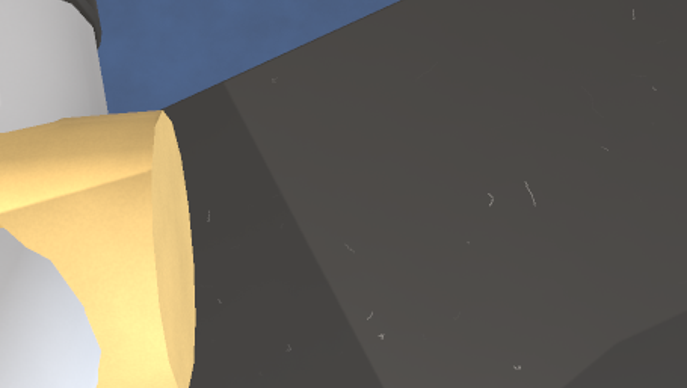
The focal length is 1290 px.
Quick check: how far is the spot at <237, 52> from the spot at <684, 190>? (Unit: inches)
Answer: 34.5
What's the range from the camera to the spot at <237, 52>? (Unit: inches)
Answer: 57.7
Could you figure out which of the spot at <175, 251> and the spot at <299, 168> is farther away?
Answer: spot at <299, 168>
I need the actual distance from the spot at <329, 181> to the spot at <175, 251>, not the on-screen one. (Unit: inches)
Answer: 12.7
